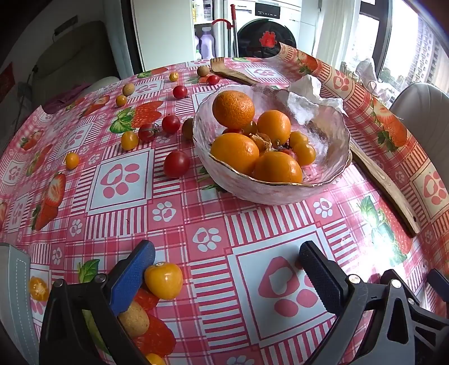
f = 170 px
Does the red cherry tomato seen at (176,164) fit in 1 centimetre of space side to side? nope
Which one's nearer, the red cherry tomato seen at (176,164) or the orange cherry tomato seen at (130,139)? the red cherry tomato
